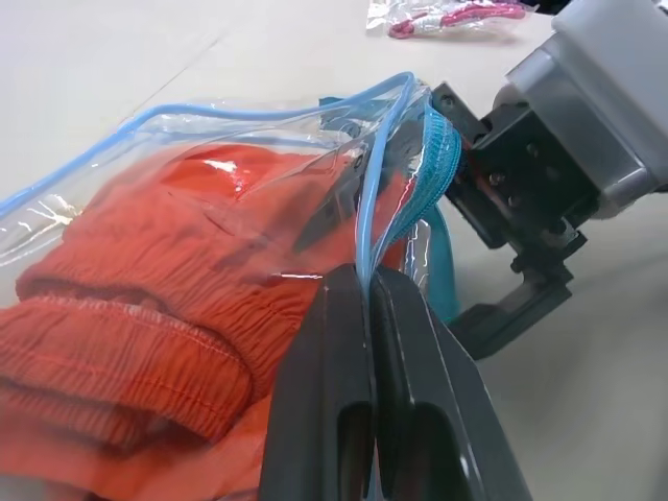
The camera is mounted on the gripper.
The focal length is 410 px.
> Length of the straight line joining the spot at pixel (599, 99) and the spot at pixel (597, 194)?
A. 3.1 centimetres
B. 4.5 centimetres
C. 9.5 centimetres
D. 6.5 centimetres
A
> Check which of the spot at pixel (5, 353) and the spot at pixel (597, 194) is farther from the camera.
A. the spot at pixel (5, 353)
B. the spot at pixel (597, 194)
B
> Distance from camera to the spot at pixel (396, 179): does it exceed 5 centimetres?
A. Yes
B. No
A
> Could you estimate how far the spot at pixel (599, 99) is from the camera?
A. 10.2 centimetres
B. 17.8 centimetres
A
